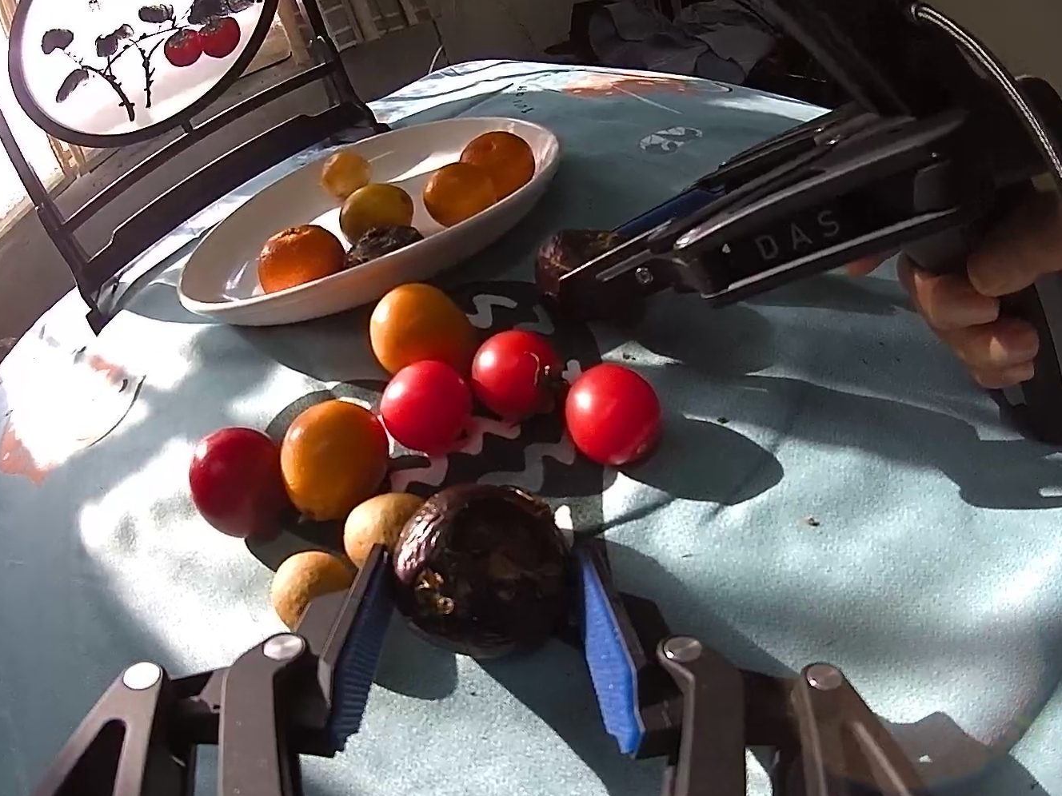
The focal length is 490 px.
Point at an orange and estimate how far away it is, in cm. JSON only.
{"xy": [417, 324], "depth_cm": 17.1}
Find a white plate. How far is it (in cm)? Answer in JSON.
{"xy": [217, 281], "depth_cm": 27.8}
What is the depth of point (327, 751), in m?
0.06
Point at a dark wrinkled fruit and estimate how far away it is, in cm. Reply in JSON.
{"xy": [483, 555], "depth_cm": 11.0}
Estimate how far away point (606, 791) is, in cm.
8.9
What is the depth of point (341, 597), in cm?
9.5
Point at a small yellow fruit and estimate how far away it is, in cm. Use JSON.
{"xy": [305, 577], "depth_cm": 12.4}
